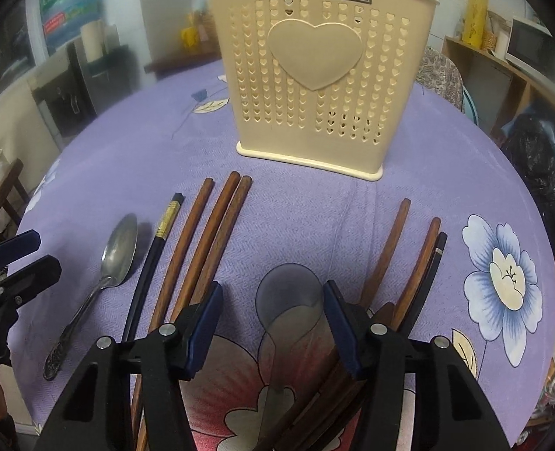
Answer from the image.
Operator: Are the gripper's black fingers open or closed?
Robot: The gripper is open.
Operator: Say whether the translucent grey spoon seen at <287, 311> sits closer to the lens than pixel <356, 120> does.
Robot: yes
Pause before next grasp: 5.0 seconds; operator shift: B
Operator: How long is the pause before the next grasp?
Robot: 5.0 seconds
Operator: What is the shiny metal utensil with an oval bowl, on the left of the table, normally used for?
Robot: Eating or stirring food
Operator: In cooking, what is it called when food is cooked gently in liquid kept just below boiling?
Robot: Simmering
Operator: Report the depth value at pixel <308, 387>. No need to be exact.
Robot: The distance between the lens and pixel <308, 387> is 94 millimetres.
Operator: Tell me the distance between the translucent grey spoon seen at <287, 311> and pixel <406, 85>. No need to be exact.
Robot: The real-world distance between the translucent grey spoon seen at <287, 311> and pixel <406, 85> is approximately 154 millimetres.
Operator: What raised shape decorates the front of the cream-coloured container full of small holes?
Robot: A heart
